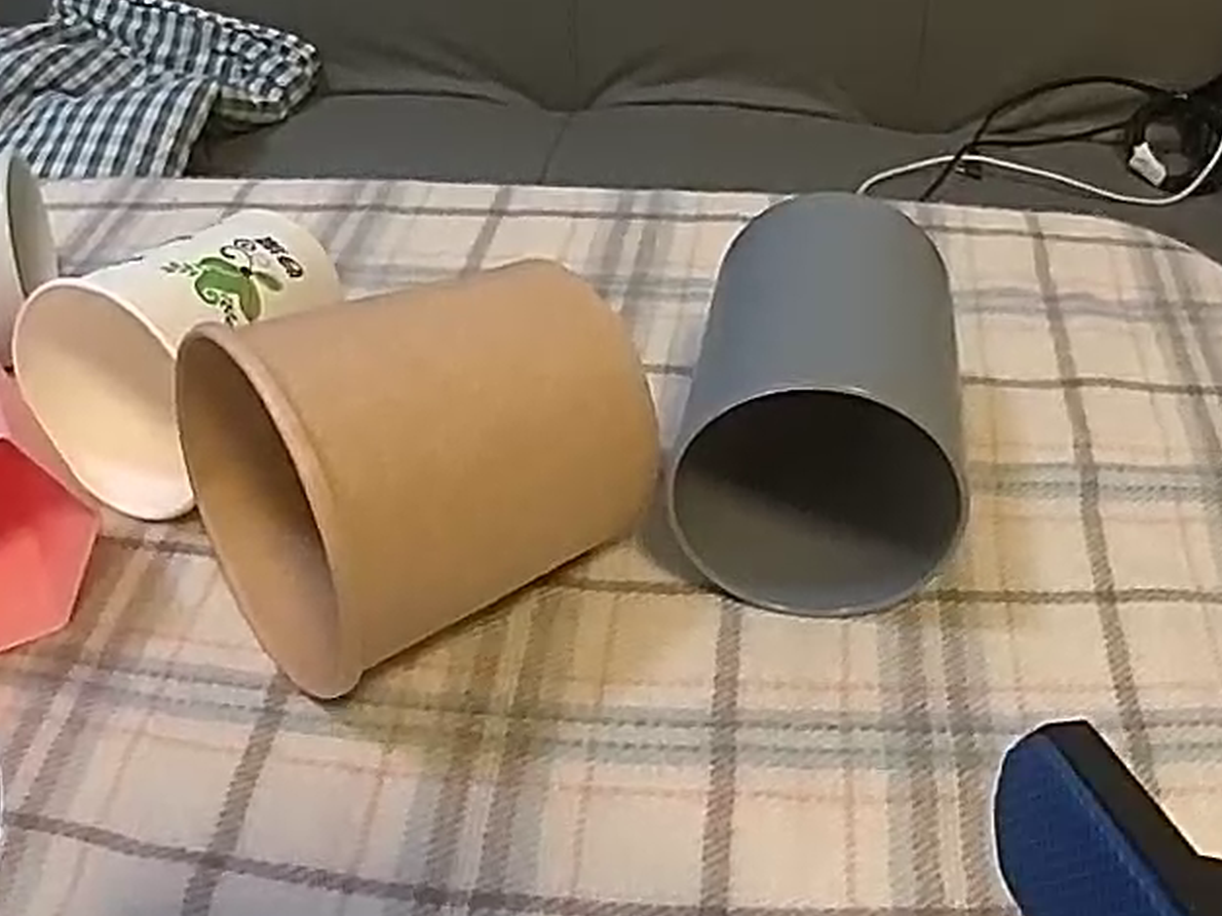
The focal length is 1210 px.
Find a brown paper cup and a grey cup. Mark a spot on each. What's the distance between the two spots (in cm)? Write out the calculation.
Brown paper cup: at (400, 457), depth ≈ 23.9 cm
Grey cup: at (811, 474), depth ≈ 32.3 cm
Difference across the image ≈ 10.6 cm
Depth difference = 32.3 - 23.9 = 8.4 cm
Distance = sqrt(difference across the image^2 + depth difference^2) = sqrt(10.6^2 + 8.4^2) = 13.5 cm
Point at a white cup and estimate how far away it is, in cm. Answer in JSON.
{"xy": [96, 342], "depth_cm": 31.6}
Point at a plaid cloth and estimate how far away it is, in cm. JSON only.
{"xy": [151, 51], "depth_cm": 102.1}
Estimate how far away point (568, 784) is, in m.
0.253
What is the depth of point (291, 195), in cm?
47.4
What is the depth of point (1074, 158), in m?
0.882
